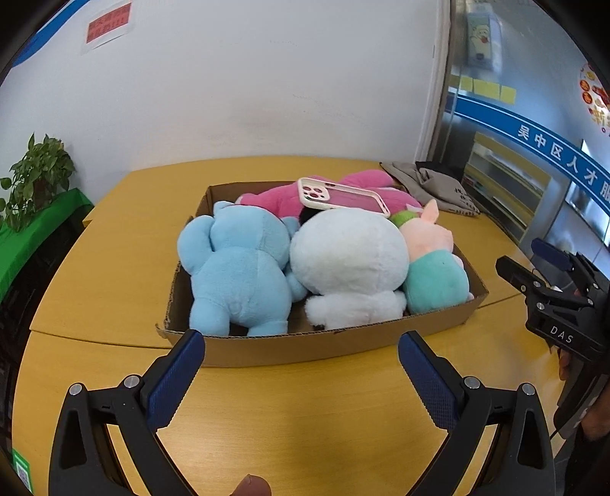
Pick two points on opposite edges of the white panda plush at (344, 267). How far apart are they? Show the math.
Real size ≈ 15.3 cm
Edge pixels: (295, 275), (408, 257)
Size in pixels = √((408 - 295)² + (275 - 257)²) = 114 px
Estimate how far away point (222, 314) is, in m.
0.238
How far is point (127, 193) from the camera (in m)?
0.613
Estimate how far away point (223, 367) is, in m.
0.266
